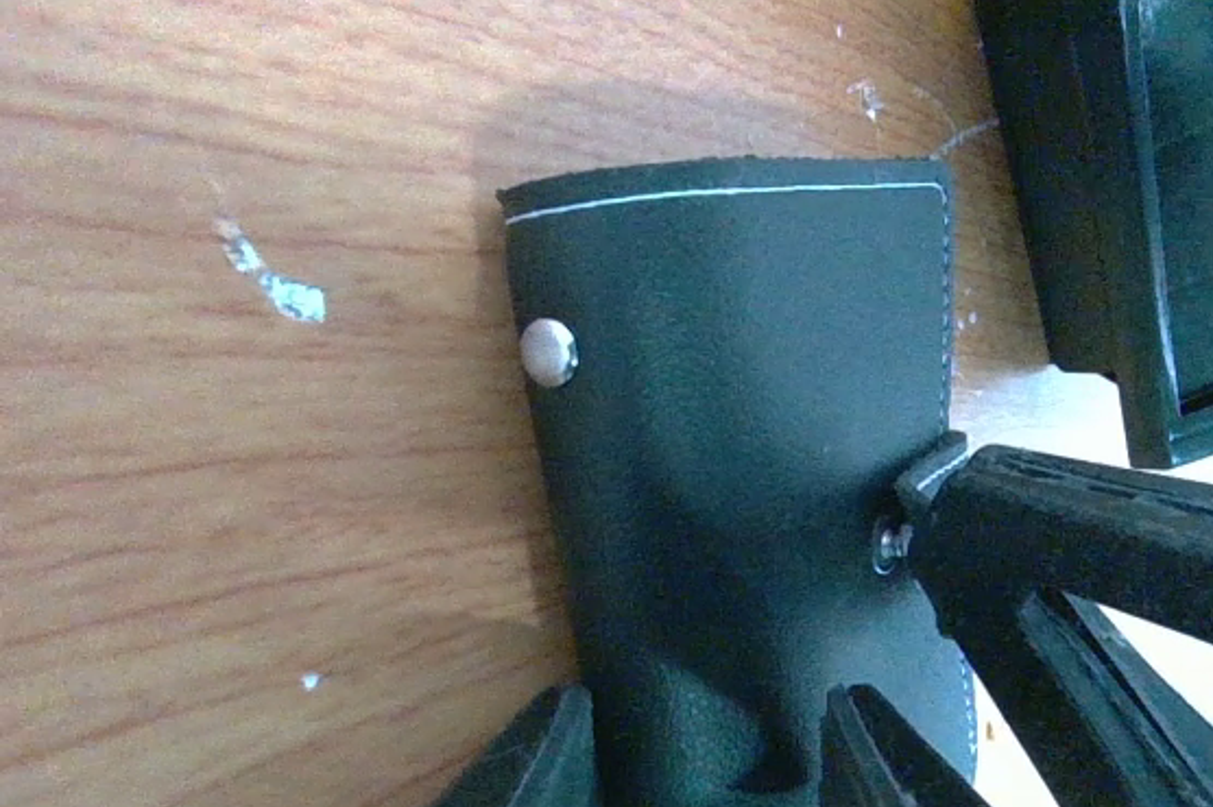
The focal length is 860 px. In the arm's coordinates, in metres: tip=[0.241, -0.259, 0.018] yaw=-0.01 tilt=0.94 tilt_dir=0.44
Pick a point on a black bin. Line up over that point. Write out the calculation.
Black bin: at (1190, 55)
Going straight down, the gripper lands at: (702, 740)
Offset right in the image ≈ 0.101 m
Offset up in the image ≈ 0.095 m
Image right, in the arm's axes = (cos(yaw), sin(yaw)) = (cos(-0.01), sin(-0.01)) = (1.000, -0.010)
Image up, in the arm's axes = (-sin(yaw), cos(yaw)) = (0.010, 1.000)
Move = offset right × image right + offset up × image up = 0.101 × (1.000, -0.010) + 0.095 × (0.010, 1.000) = (0.102, 0.094) m
New position = tip + move = (0.241, -0.259) + (0.102, 0.094) = (0.343, -0.165) m
Distance to move = √(0.102² + 0.094²) = 0.139 m
Lined up to begin with (within 0.02 m)? 0.139 ≥ 0.02, so no
